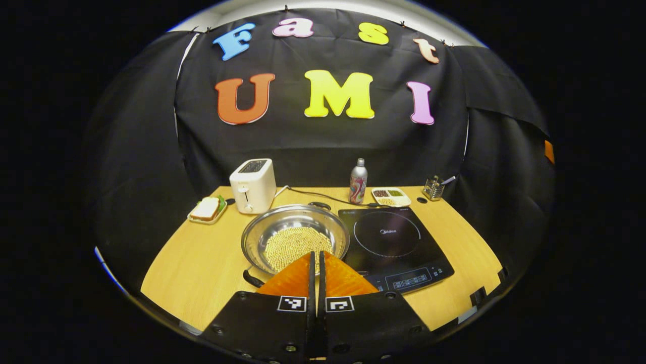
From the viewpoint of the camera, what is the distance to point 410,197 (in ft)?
1.97

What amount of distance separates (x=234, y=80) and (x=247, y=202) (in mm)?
688

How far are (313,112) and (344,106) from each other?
0.15 meters

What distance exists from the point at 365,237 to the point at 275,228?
0.25 meters

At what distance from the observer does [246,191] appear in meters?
0.48

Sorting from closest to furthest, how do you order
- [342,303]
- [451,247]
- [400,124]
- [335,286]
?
[342,303]
[335,286]
[451,247]
[400,124]

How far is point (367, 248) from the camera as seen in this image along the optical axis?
13.08 inches

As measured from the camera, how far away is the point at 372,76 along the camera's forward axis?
0.61m

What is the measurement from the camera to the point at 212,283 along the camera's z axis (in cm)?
24.4

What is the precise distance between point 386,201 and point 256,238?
1.517ft

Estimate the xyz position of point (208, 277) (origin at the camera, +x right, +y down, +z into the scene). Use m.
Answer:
(-0.279, 0.258, 0.257)

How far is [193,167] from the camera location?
2.240 feet

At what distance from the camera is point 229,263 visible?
1.039ft

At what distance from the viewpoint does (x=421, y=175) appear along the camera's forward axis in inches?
30.19

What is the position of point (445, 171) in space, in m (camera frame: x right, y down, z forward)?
(0.713, -0.087, 0.733)

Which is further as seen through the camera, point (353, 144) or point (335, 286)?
point (353, 144)

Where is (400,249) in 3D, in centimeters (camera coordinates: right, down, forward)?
(18.2, 17.2, 31.8)

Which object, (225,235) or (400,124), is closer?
(225,235)

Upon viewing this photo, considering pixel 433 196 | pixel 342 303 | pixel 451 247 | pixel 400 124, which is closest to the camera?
pixel 342 303

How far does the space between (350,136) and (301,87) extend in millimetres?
363

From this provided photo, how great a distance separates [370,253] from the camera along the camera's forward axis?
0.32 m

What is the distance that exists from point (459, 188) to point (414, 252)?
2.408 feet

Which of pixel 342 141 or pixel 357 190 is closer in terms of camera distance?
pixel 357 190
